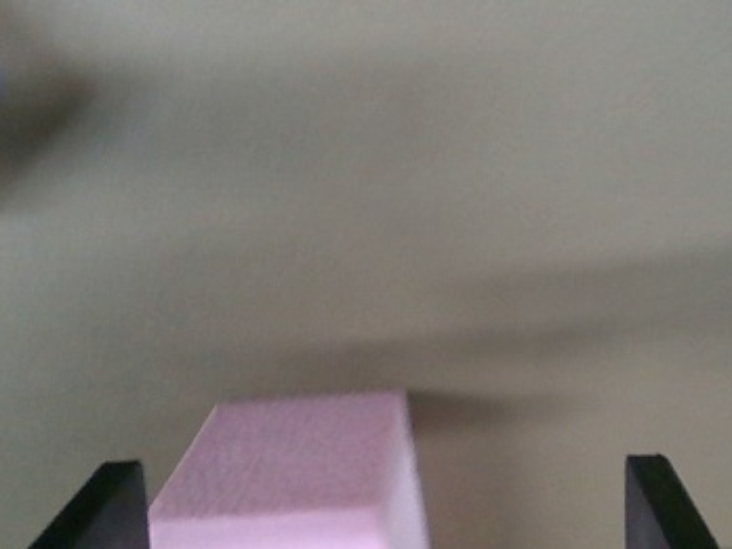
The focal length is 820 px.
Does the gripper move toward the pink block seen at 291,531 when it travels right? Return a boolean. false
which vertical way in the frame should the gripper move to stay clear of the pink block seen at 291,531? up
